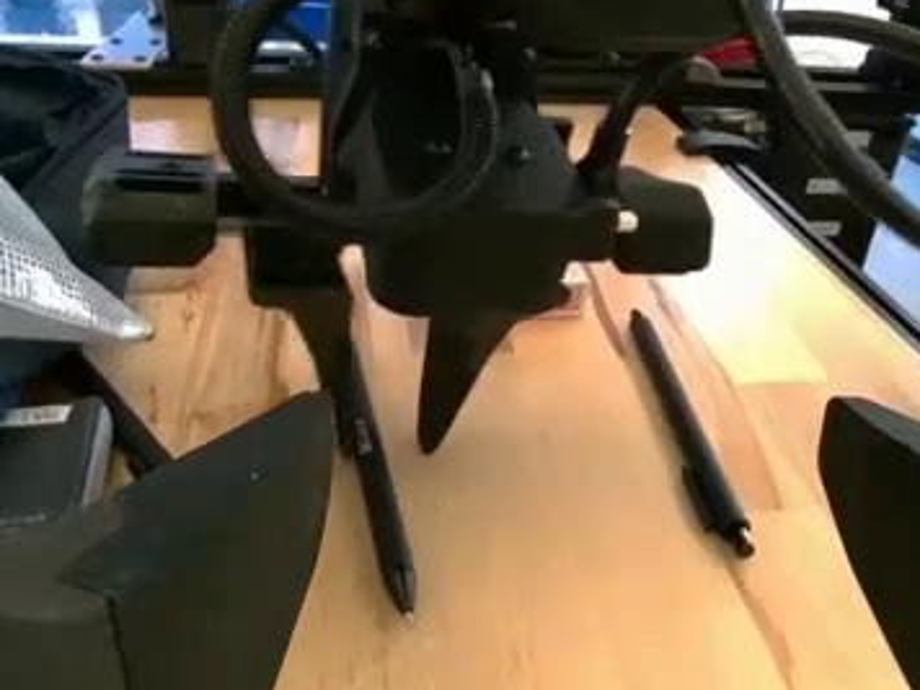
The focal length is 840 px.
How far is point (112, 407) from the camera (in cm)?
29.7
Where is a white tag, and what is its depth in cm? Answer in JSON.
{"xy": [27, 417], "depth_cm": 26.6}
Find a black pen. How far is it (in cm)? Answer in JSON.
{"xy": [388, 538], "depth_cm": 25.3}
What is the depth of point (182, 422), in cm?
30.6
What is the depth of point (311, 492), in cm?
9.7
